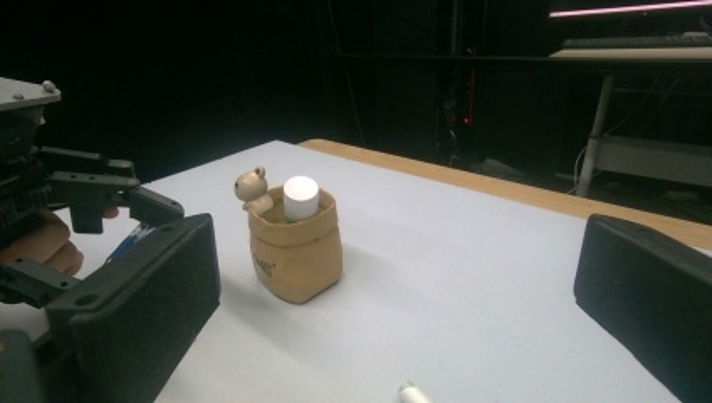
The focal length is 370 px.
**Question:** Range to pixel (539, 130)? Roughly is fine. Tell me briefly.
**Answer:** Approximately 1.8 m.

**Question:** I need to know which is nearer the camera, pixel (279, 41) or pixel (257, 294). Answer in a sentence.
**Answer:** Pretty sure it's pixel (257, 294).

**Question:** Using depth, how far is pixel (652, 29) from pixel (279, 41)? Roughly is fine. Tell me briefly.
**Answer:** roughly 1.5 m

